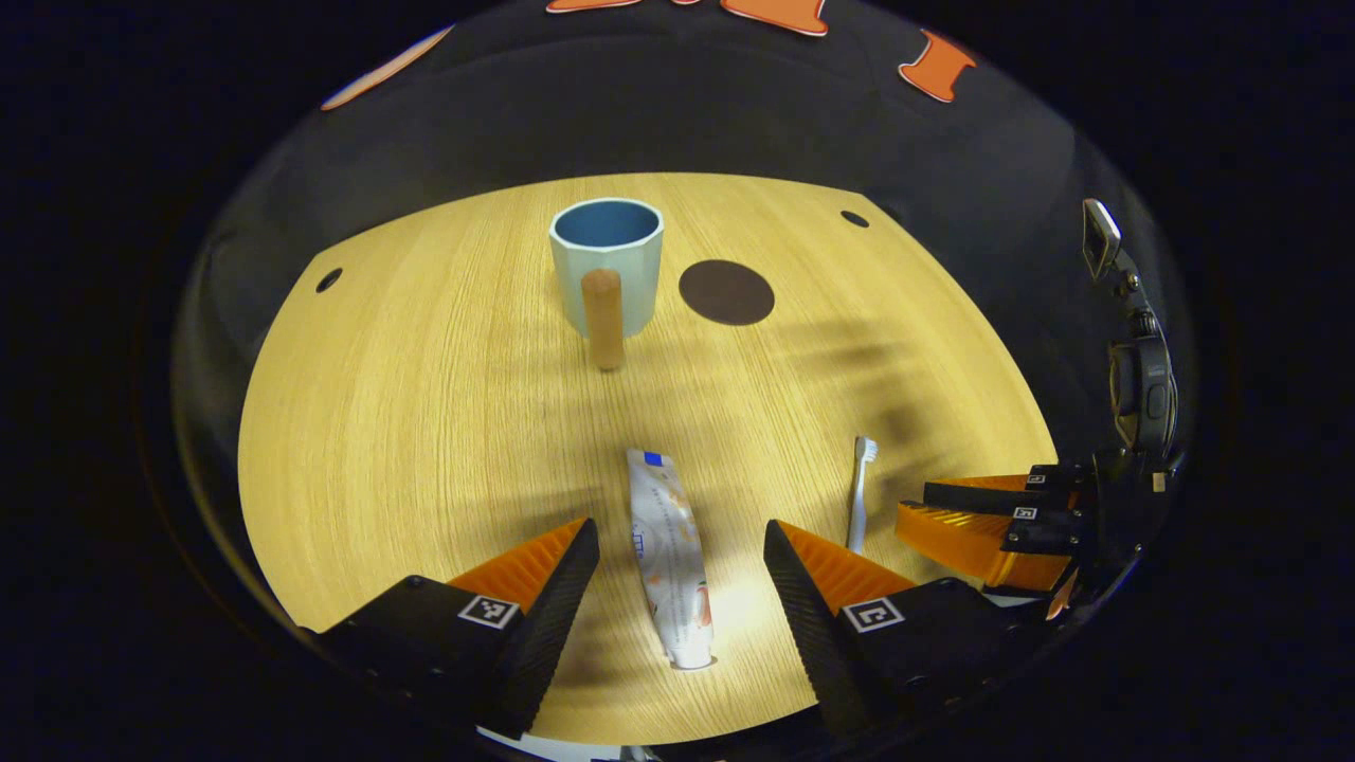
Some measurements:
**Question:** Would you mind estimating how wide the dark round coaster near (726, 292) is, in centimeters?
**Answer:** Approx. 9.1 cm

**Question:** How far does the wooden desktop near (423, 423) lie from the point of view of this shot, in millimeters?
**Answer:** Approx. 202 mm

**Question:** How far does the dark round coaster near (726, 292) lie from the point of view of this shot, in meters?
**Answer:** Approx. 0.297 m

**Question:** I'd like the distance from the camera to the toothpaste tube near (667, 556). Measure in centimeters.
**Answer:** Approx. 16.8 cm

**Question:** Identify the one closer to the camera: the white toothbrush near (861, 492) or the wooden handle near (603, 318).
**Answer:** The wooden handle

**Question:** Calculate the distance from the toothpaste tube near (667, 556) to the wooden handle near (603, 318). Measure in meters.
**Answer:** Approx. 0.155 m

